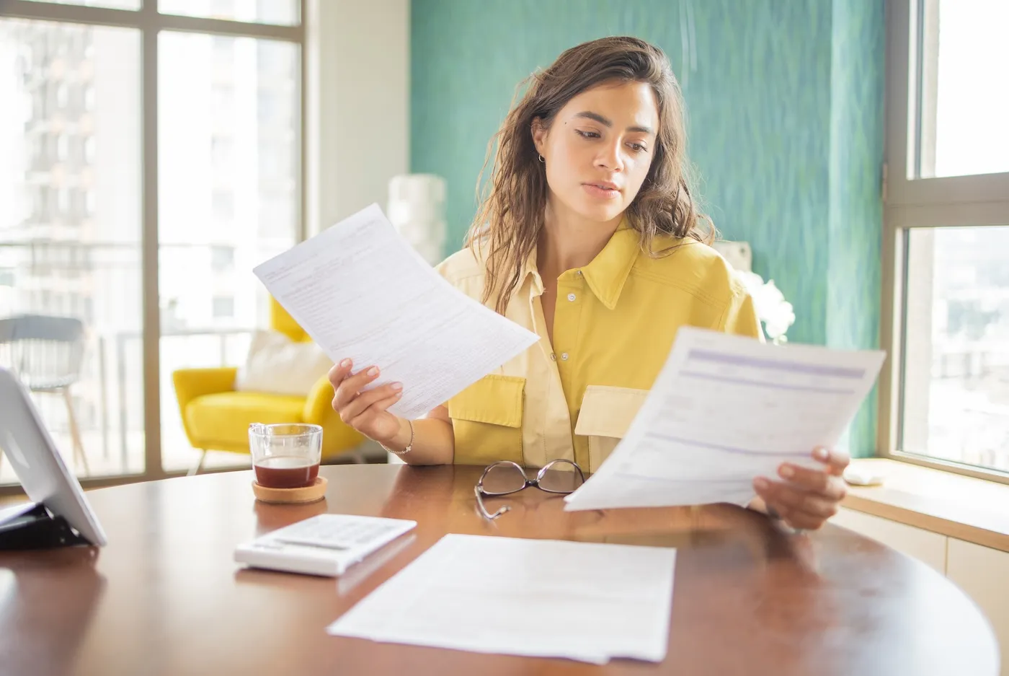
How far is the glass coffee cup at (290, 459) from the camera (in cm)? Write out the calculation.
Edges: (251, 454), (321, 454)
Actual span ~ 10.1 cm
Span in pixels = 321 - 251 = 70 px
Focal length ~ 930 px
Distance from the camera = focal length * actual span / span in pixels = 930 * 10.1 / 70 = 134.2 cm
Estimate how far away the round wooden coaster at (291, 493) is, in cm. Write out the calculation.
Edges: (253, 493), (326, 489)
Actual span ~ 10.3 cm
Span in pixels = sqrt((326 - 253)**2 + (493 - 489)**2) = 73 px
Distance from the camera = focal length * actual span / span in pixels = 930 * 10.3 / 73 = 131.2 cm
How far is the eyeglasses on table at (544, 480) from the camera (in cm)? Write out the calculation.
Edges: (476, 500), (578, 465)
Actual span ~ 16.5 cm
Span in pixels = sqrt((578 - 476)**2 + (500 - 465)**2) = 108 px
Distance from the camera = focal length * actual span / span in pixels = 930 * 16.5 / 108 = 142.1 cm
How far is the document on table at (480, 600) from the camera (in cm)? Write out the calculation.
Edges: (326, 629), (666, 650)
Actual span ~ 33.0 cm
Span in pixels = sqrt((666 - 326)**2 + (650 - 629)**2) = 341 px
Distance from the camera = focal length * actual span / span in pixels = 930 * 33.0 / 341 = 90.0 cm
